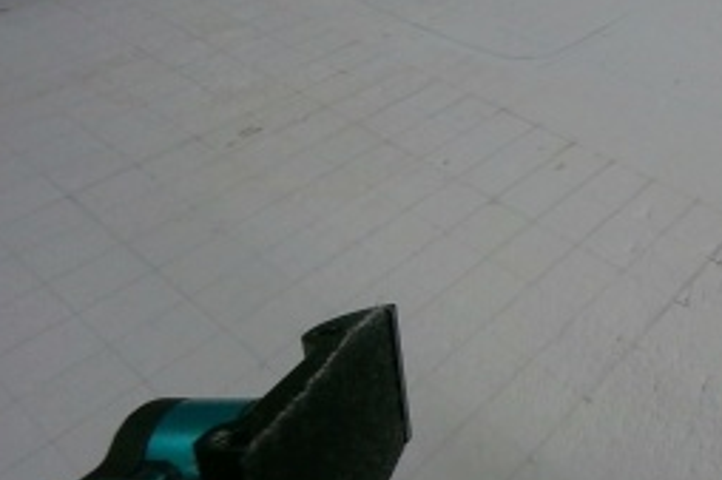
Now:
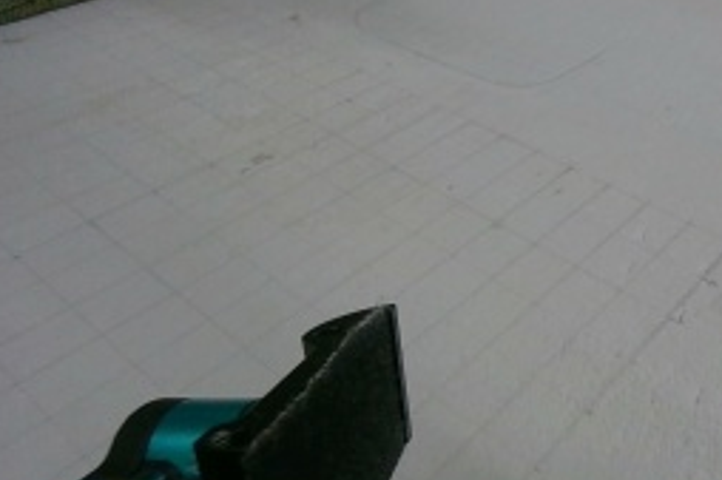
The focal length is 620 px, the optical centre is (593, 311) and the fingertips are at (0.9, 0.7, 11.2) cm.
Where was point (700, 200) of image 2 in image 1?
[710, 177]
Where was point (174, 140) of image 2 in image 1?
[160, 112]
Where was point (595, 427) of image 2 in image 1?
[593, 415]
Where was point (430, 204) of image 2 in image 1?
[424, 180]
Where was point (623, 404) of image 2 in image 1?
[624, 391]
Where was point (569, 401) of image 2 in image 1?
[567, 388]
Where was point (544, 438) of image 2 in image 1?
[538, 427]
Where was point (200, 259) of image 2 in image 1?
[182, 235]
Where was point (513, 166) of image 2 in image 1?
[512, 140]
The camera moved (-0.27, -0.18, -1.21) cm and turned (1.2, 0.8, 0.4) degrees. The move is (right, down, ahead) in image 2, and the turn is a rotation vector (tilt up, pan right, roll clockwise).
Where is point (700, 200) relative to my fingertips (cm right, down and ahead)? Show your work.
Match in image 1: (710, 177)
Lens distortion: small
Without the rotation = (710, 177) rotated by (-1.2, -0.8, -0.4) degrees = (700, 190)
Disparity in y = 190 - 200 = -10 px
Pixels from centre = 190 - 311 = -121 px
Depth = (focal length · move down - pixels from centre · move ahead) / disparity = (620 · (-0.18) - (-121) · (-1.21)) / (-10) = (-111.6 - 146.41) / (-10) = -258.01 / (-10) = 25.8 cm
Right of the camera = (x - centre x) · depth / focal length = (700 - 593) · 25.8 / 620 = 4.5 cm
Down from the camera = (y - centre y) · depth / focal length = (200 - 311) · 25.8 / 620 = -4.6 cm
From the fingertips = (right, down, depth) - fingertips = (4.5, -4.6, 25.8) - (0.9, 0.7, 11.2) = (3.6, -5.3, 14.6) cm
If I closed now, would that point be between the fingertips? no
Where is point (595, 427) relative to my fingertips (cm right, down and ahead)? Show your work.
Match in image 1: (593, 415)
Lens distortion: small
Without the rotation = (593, 415) rotated by (-1.2, -0.8, -0.4) degrees = (585, 428)
Disparity in x = 585 - 595 = -10 px
Pixels from centre = 585 - 593 = -8 px
Depth = (focal length · move right - pixels from centre · move ahead) / disparity = (620 · (-0.27) - (-8) · (-1.21)) / (-10) = (-167.4 - 9.68) / (-10) = -177.08 / (-10) = 17.7 cm
Right of the camera = (x - centre x) · depth / focal length = (595 - 593) · 17.7 / 620 = 0.1 cm
Down from the camera = (y - centre y) · depth / focal length = (427 - 311) · 17.7 / 620 = 3.3 cm
From the fingertips = (right, down, depth) - fingertips = (0.1, 3.3, 17.7) - (0.9, 0.7, 11.2) = (-0.8, 2.6, 6.5) cm
If I closed now, would that point be between the fingertips? no
